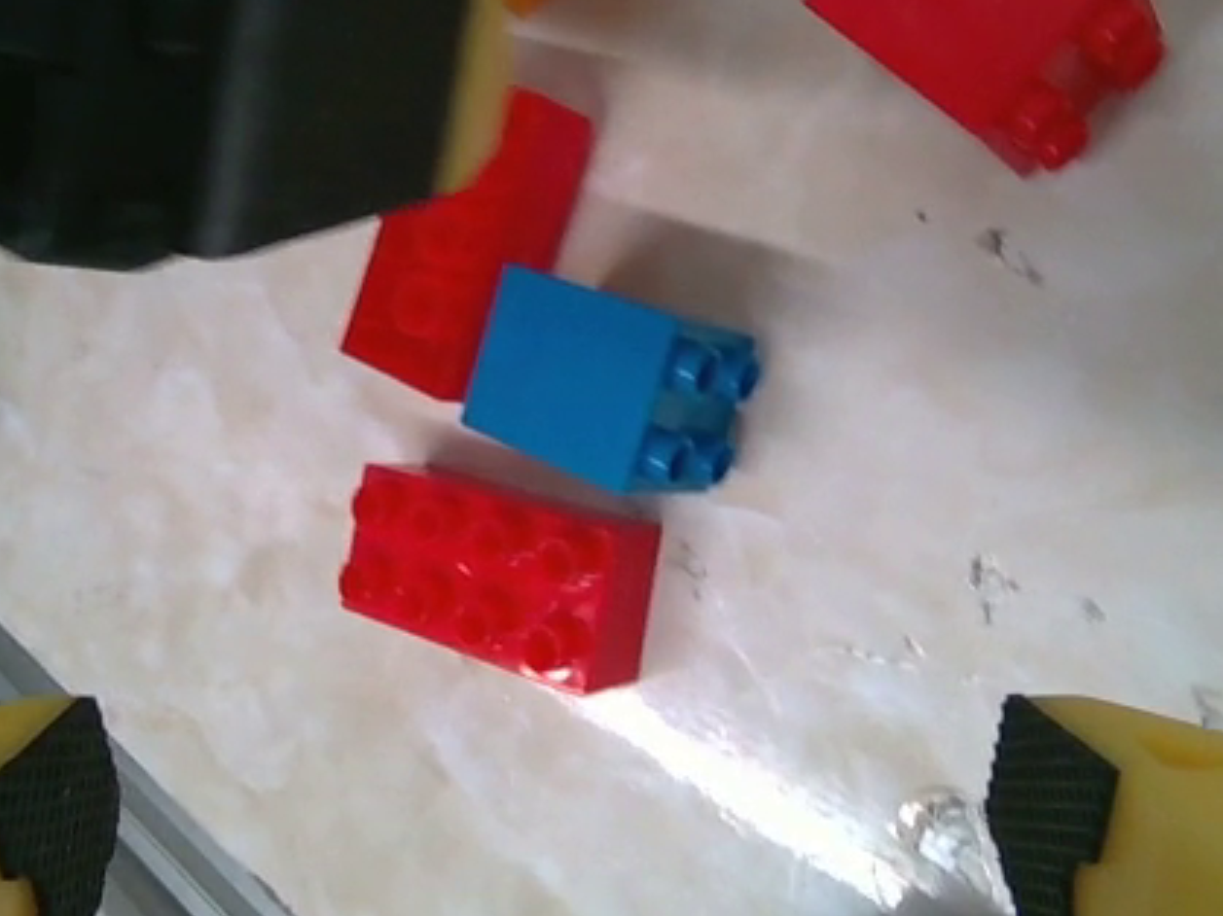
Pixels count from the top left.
Prompt: Planning a pinch grasp on the red brick at x=497, y=581: how wide is it?
Response: 3.4 centimeters.

Prompt: I want to know how far the blue brick at x=608, y=374 is from the red brick at x=497, y=581.
Response: 5.1 centimeters.

